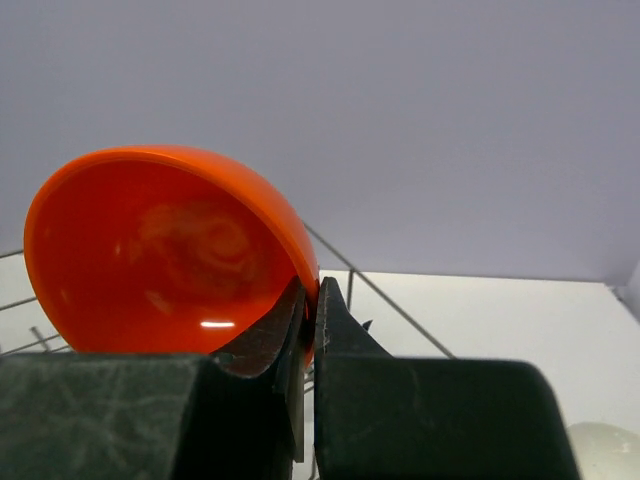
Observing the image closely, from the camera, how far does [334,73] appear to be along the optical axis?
51.2cm

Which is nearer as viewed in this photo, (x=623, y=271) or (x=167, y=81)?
(x=167, y=81)

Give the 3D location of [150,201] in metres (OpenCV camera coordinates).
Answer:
(-0.075, -0.015, 0.166)

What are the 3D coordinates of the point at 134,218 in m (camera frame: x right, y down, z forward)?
(-0.083, -0.008, 0.168)

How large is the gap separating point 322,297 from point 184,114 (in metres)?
0.51

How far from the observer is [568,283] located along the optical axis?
0.67 m

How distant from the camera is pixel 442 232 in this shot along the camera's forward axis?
0.63 m

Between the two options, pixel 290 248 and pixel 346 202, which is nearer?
pixel 290 248

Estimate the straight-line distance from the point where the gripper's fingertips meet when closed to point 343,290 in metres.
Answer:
0.50

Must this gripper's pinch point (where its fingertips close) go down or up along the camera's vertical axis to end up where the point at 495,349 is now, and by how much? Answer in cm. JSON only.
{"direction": "down", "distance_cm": 13.7}

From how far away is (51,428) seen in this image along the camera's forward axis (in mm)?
30

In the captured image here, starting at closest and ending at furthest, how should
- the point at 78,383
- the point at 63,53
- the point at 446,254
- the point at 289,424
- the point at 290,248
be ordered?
1. the point at 78,383
2. the point at 289,424
3. the point at 290,248
4. the point at 63,53
5. the point at 446,254

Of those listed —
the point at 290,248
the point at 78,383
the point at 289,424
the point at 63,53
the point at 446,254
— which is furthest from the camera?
the point at 446,254

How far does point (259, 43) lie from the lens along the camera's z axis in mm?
495

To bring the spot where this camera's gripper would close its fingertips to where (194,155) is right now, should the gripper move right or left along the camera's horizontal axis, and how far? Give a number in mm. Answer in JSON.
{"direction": "left", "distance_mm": 38}

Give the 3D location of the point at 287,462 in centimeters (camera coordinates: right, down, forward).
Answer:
(-0.8, 4.7, 8.1)

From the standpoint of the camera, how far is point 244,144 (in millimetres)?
566

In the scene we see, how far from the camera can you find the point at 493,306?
616 mm

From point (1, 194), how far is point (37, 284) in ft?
2.08

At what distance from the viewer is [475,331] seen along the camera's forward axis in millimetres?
572

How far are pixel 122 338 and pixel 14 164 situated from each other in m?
0.59

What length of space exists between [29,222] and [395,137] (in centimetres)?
48.4

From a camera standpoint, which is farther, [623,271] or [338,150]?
[623,271]

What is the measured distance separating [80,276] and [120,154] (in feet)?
0.22

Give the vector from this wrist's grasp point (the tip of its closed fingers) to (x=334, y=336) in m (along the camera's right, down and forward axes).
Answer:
(0.007, 0.003, -0.062)

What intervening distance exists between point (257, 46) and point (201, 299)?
41.2cm

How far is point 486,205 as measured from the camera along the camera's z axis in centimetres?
60.6
